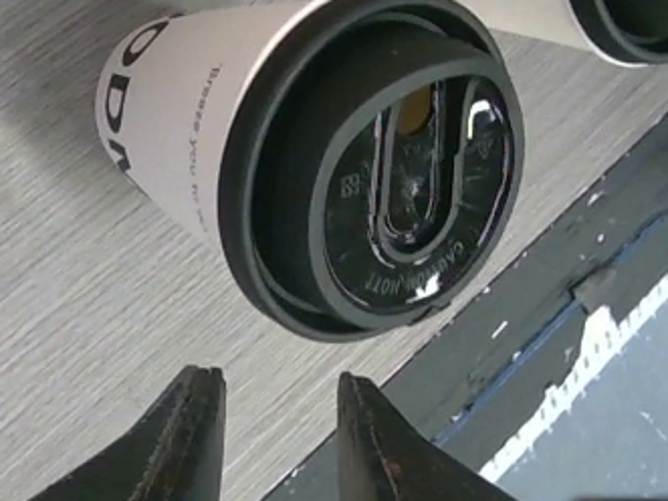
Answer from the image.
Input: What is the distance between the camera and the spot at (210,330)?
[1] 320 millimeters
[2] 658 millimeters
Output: [1] 320 millimeters
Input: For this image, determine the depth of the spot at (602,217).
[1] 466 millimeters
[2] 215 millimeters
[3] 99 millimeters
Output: [1] 466 millimeters
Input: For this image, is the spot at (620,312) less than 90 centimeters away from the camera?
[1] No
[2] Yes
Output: [2] Yes
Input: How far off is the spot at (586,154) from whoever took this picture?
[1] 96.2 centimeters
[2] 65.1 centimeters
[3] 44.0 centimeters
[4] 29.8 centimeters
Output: [3] 44.0 centimeters
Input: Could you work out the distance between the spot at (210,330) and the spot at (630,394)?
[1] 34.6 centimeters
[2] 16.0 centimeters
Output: [1] 34.6 centimeters
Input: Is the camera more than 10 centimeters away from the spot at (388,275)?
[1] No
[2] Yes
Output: [2] Yes
